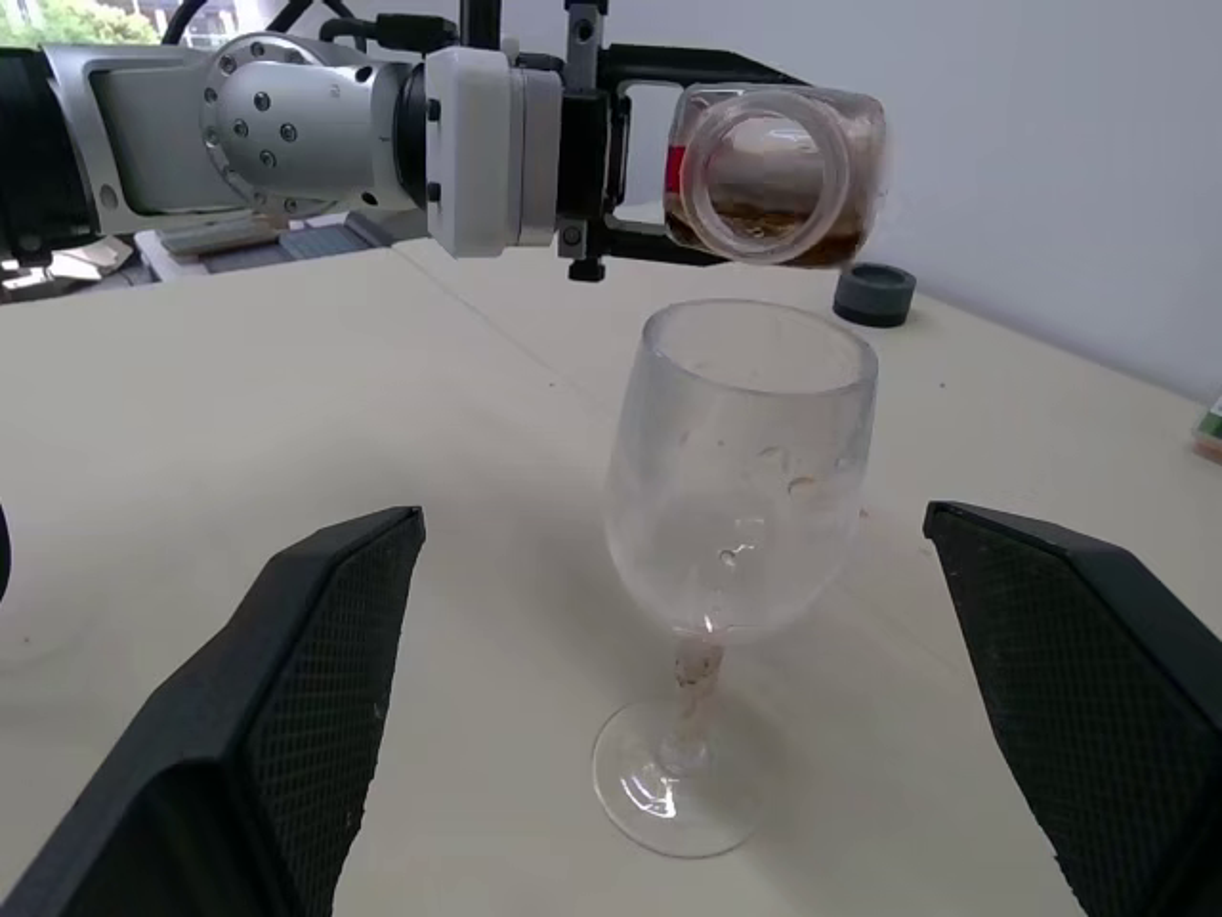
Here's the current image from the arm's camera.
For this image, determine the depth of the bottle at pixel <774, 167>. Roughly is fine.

8 in.

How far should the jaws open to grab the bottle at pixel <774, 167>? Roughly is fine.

2 in.

